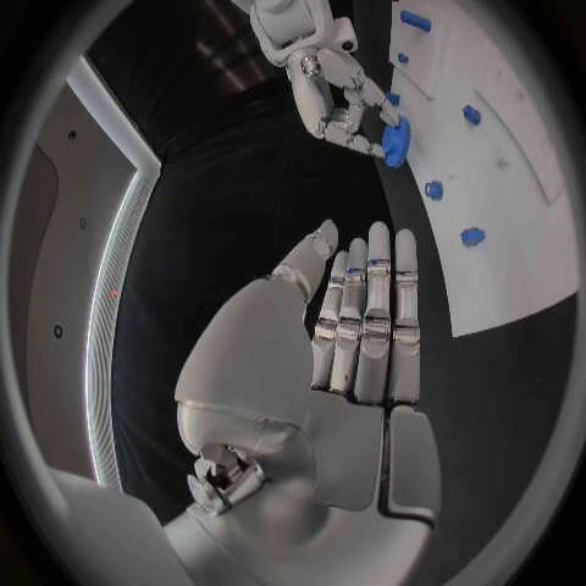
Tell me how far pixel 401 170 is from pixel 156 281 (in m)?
1.11

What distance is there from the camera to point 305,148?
30.28 inches

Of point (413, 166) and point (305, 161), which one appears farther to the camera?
point (305, 161)

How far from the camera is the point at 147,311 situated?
0.70 meters

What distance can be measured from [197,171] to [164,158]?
0.65 m

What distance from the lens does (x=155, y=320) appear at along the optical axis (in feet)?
2.24

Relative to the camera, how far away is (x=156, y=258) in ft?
2.60

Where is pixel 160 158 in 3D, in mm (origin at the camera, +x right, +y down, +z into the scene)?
(-1265, -1032, 1062)

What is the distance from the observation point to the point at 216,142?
38.89 inches

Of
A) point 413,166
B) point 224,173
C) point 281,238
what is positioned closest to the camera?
point 413,166

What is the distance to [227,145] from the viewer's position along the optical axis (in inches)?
36.88

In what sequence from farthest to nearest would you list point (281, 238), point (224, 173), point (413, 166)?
point (224, 173) → point (281, 238) → point (413, 166)

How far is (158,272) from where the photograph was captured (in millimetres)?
761

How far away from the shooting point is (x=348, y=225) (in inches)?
24.10

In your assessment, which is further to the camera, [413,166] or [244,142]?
[244,142]

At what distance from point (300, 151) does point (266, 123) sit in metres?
0.43

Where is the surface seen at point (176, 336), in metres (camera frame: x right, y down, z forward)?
(-0.545, 0.152, 0.648)

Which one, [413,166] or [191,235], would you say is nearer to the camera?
[413,166]

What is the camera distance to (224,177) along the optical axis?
846 millimetres

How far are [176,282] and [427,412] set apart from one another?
99.1cm

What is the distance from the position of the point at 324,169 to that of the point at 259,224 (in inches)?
14.73

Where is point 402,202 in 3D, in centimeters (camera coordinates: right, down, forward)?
(21.5, -14.9, 27.6)

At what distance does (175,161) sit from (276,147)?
1.02m
